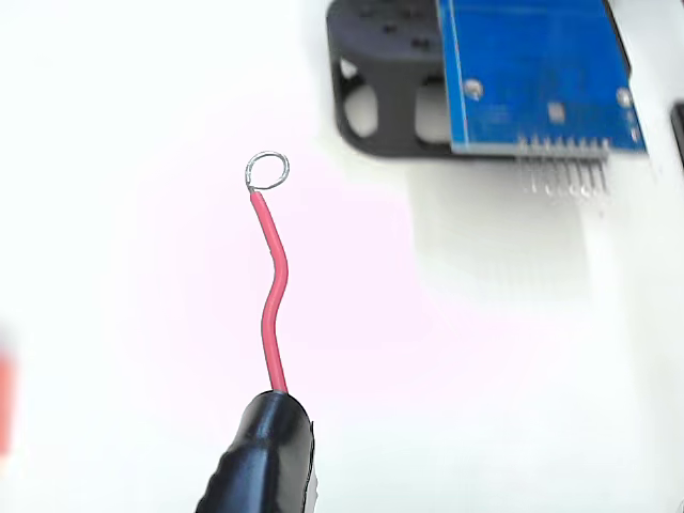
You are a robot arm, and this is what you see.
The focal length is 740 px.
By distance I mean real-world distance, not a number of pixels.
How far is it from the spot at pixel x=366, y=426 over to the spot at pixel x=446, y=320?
Somewhere around 0.064 m.
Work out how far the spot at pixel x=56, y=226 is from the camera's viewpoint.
Somewhere near 0.376 m.
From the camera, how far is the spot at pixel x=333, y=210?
The depth is 0.373 m.
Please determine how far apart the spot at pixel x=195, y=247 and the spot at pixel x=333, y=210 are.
Around 0.073 m.
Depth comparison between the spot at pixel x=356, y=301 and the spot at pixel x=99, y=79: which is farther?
It would be the spot at pixel x=99, y=79.
